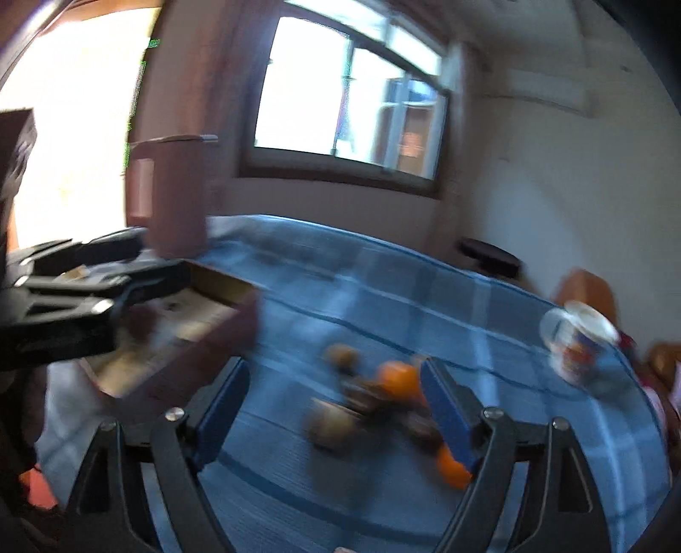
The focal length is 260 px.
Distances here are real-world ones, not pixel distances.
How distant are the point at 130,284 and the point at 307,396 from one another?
16.6 centimetres

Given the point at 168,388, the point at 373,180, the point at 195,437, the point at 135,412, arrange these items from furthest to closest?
the point at 373,180
the point at 168,388
the point at 135,412
the point at 195,437

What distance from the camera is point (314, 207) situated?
56.94 inches

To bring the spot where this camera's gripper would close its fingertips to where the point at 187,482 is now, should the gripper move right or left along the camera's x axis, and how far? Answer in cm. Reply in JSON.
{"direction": "left", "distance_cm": 3.6}

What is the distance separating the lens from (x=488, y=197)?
81.72 inches

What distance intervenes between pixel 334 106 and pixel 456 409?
5.550 feet

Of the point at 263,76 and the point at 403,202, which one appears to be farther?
the point at 403,202

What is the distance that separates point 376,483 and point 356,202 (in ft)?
5.40

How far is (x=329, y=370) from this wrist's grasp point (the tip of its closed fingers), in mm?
123

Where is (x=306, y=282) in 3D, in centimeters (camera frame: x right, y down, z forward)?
(-3.9, -1.3, 39.7)

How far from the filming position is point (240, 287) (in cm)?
29.3

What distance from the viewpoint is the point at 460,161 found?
2.00m

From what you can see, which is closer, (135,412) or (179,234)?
(135,412)

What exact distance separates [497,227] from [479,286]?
2.23 meters

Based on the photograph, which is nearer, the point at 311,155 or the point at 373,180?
the point at 311,155

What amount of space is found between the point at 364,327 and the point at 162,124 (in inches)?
44.97

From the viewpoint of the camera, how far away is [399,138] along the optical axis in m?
1.63

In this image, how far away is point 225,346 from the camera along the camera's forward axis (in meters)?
0.22

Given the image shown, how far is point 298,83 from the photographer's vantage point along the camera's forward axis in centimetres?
108.8

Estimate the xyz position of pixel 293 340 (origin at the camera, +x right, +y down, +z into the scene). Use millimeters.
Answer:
(-43, 54, 278)

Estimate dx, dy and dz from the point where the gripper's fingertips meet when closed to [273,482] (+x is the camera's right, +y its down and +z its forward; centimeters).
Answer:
(-4.0, 9.1, 0.7)

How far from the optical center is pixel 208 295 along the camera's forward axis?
322 mm

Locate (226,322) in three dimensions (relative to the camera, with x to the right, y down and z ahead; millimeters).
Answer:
(-93, 27, 217)

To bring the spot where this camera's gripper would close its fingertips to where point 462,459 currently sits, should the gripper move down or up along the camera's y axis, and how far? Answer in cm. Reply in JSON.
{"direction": "down", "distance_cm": 1.7}

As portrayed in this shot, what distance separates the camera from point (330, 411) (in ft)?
0.55

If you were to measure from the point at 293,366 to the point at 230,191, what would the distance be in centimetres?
111.2

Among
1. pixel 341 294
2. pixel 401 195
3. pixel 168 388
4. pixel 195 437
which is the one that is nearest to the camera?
pixel 195 437
